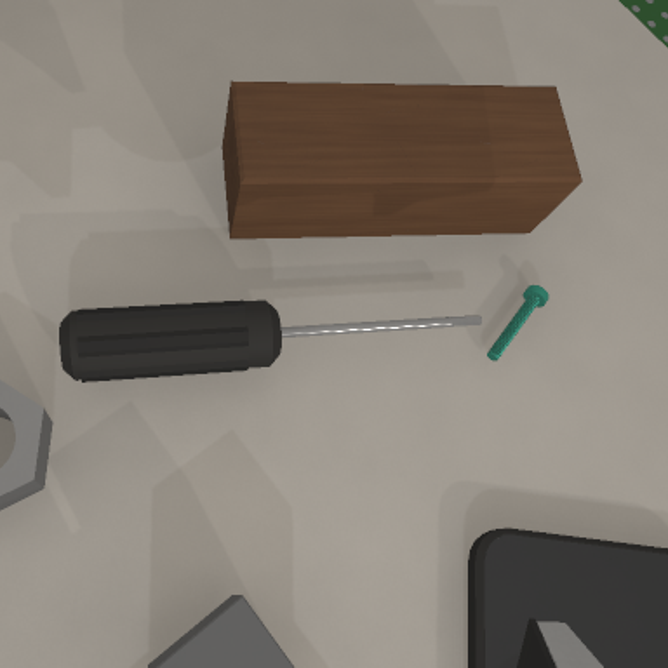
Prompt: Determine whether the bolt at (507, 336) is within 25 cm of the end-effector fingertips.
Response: yep

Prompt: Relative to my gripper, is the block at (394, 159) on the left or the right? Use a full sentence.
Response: Relative to my fingers, the block at (394, 159) is on my right.

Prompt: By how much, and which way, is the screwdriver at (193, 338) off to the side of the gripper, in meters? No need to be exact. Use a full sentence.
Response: I need to move sideways to line up with the screwdriver at (193, 338), and the move is 0.02 m left.

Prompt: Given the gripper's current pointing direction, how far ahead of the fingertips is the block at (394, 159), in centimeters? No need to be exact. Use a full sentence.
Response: The forward offset of the block at (394, 159) from the gripper's fingertips along the gripper's axis is 13 cm.

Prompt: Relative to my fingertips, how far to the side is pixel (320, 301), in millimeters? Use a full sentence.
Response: Lining my fingers up with pixel (320, 301) takes a sideways move of 19 mm right.

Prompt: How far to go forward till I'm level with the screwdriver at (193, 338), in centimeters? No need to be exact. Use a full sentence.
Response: For the fingertips to be even with the screwdriver at (193, 338), the arm must advance 9 cm.

